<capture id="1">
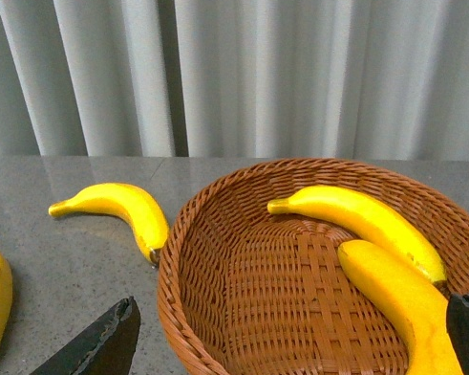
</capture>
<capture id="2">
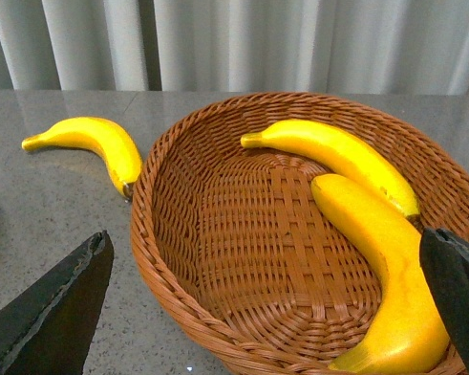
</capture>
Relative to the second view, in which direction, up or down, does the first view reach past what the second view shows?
up
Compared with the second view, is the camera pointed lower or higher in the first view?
higher
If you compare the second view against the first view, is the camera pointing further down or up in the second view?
down
